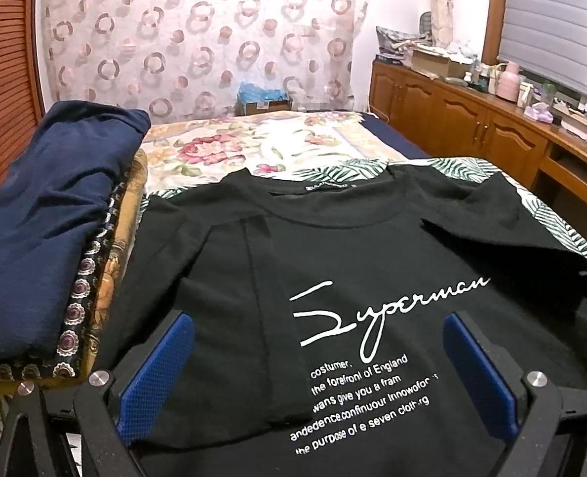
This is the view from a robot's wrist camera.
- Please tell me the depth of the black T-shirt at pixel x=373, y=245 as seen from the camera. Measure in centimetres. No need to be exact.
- 26 cm
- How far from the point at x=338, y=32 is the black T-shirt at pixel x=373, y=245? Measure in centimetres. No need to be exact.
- 207 cm
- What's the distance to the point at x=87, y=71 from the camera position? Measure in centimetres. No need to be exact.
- 141 cm
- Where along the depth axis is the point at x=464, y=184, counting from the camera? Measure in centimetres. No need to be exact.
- 35 cm
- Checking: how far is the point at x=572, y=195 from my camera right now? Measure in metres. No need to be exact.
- 1.08 m
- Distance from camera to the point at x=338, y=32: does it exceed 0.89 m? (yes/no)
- yes
